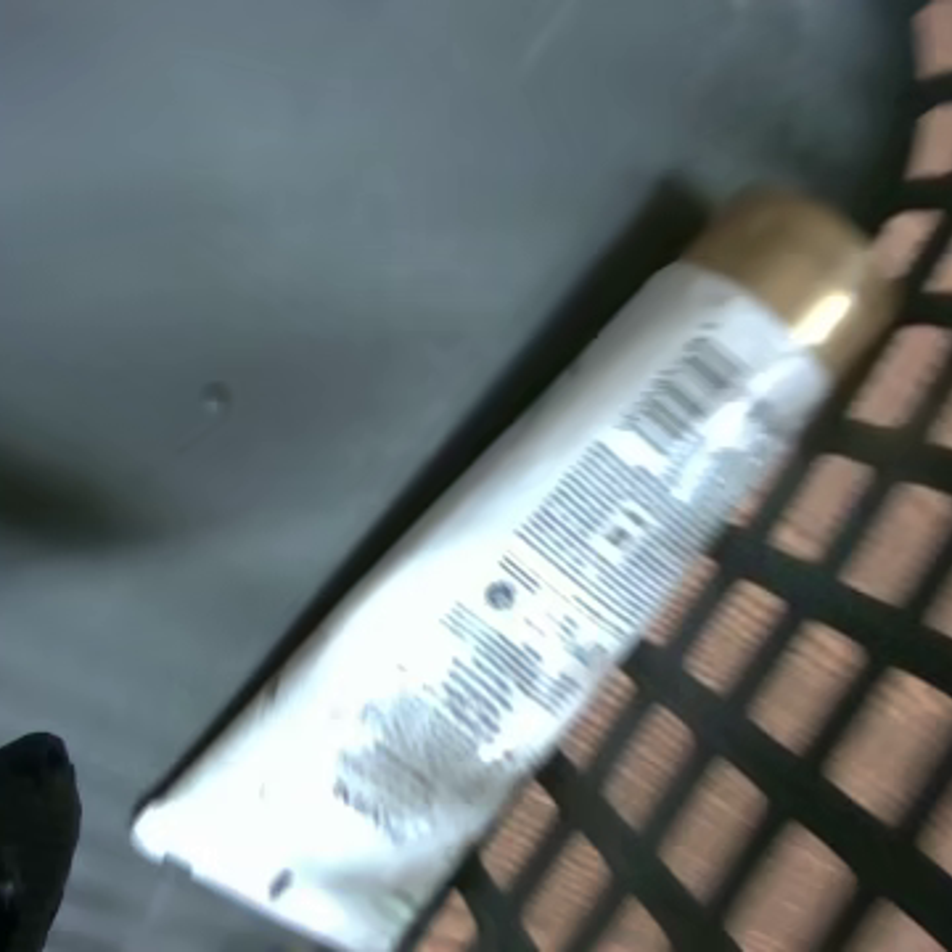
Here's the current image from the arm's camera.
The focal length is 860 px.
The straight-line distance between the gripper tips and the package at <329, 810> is 129mm.
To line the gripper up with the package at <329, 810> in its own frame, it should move 45mm left and 91mm down.
